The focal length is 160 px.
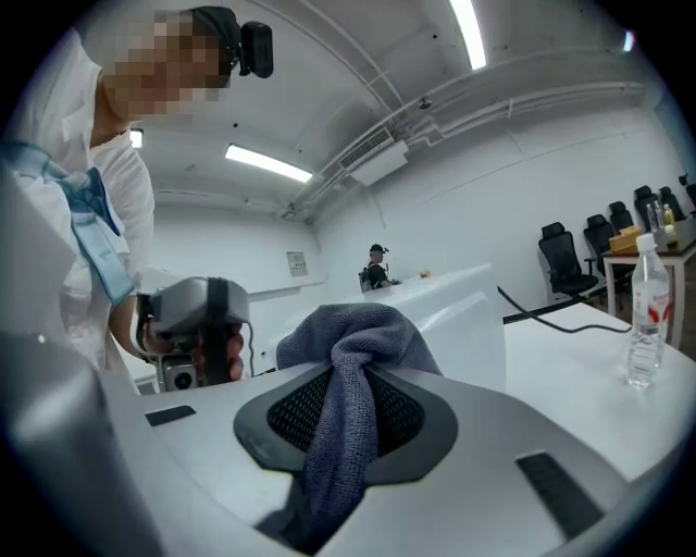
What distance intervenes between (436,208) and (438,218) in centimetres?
16.6

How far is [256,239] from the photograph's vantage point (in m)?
2.886

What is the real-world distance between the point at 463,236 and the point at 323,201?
9.639 feet

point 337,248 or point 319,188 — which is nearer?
point 319,188

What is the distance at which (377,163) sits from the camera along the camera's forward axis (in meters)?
2.235

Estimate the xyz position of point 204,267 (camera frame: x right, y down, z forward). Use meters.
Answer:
(-2.285, -0.236, 2.131)

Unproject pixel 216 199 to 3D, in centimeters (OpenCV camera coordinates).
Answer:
(-227.8, -142.8, 222.9)

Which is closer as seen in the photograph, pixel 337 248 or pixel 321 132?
pixel 321 132

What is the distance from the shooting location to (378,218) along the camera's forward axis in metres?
2.960

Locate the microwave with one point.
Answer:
(458, 317)

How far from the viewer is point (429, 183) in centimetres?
231.7

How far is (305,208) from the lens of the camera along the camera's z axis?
10.951ft

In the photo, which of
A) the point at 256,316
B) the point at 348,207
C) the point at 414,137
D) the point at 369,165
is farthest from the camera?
the point at 348,207

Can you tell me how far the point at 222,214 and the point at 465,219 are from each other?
407.6 cm

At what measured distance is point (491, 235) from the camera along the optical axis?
187.1 cm

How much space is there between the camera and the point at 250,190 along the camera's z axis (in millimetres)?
2480

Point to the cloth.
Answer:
(351, 381)

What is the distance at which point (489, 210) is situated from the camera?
5.981 feet

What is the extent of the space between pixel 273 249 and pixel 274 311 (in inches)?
48.69
